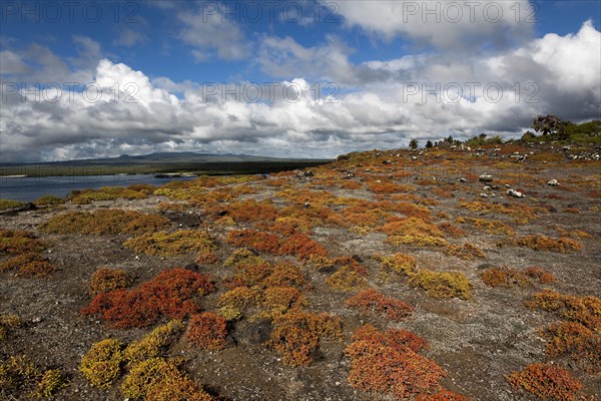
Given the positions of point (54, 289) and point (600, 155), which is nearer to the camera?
point (54, 289)

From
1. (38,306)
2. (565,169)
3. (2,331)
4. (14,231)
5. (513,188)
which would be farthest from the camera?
(565,169)

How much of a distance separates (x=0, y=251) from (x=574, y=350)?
93.7ft

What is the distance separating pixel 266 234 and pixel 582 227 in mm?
27342

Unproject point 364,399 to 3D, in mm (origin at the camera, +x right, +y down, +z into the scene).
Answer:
(1843, 5763, 9188)

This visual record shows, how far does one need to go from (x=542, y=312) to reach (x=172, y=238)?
70.3 feet

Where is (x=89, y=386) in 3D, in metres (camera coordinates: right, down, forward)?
(-6.15, 5.42, 9.25)

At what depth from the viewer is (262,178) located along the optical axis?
63.2 meters

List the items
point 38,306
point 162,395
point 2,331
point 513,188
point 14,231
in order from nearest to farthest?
point 162,395, point 2,331, point 38,306, point 14,231, point 513,188

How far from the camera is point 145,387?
9141mm

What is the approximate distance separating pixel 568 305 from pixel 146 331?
17.8 m

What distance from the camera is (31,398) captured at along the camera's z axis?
8.70 metres

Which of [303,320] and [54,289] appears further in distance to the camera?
[54,289]

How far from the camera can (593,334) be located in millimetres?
12172

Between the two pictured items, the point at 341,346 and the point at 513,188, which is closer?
the point at 341,346

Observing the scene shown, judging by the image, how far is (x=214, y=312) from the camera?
13727 millimetres

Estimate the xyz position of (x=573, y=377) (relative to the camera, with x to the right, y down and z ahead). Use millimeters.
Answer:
(8698, 5634, 10102)

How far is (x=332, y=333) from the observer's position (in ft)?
39.9

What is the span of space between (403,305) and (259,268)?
7.78m

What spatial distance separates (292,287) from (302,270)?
2.66 m

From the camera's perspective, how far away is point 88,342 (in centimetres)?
1128

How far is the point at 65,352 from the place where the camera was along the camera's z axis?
10617 millimetres

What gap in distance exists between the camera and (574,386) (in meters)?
9.49
